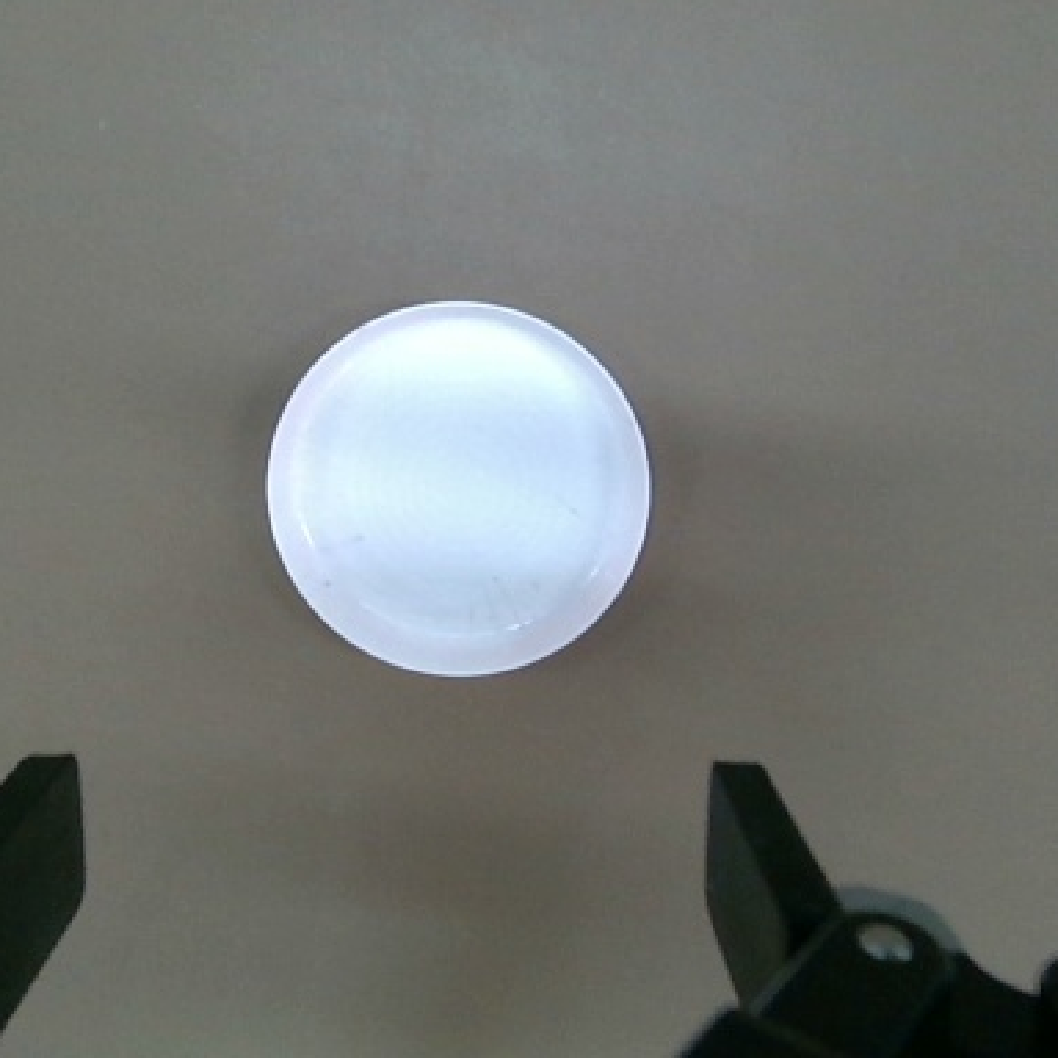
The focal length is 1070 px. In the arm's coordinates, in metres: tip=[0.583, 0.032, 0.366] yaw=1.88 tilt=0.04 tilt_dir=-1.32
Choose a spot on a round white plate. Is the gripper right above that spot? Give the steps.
Round white plate: at (459, 484)
Going straight down, the gripper lands at: (479, 437)
Error right in the picture ≈ -0.011 m
Error up in the picture ≈ -0.024 m
Picture right, in the arm's axes = (cos(yaw), sin(yaw)) = (cos(1.88), sin(1.88)) = (-0.304, 0.953)
Picture up, in the arm's axes = (-sin(yaw), cos(yaw)) = (-0.953, -0.304)
Move = error right * picture right + error up * picture up = -0.011 * (-0.304, 0.953) + (-0.024) * (-0.953, -0.304) = (0.026, -0.003) m
Target = tip + move = (0.583, 0.032) + (0.026, -0.003) = (0.609, 0.029) m
Distance to move = sqrt(0.026^2 + (-0.003)^2) = 0.026 m
Lined up (within 0.02 m)? 0.026 >= 0.02, so no
